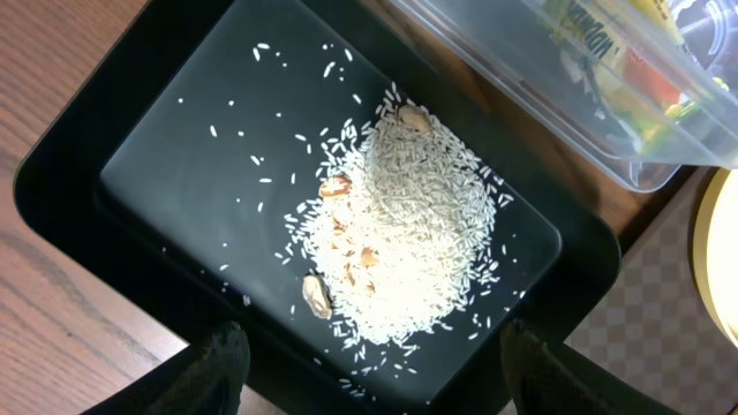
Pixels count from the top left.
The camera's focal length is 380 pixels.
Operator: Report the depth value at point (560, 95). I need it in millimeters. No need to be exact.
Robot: 218 mm
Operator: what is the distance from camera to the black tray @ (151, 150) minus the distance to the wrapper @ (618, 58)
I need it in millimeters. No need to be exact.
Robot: 54 mm
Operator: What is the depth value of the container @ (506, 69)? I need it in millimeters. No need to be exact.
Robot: 217 mm
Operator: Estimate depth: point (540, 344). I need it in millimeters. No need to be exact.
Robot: 74 mm
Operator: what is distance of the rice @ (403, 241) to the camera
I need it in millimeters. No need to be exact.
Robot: 227 mm
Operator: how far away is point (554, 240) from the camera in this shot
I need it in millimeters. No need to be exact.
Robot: 237 mm
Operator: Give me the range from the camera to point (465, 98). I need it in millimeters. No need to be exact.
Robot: 190 mm
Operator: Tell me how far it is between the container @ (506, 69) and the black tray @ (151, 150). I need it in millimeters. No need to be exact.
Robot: 212 mm
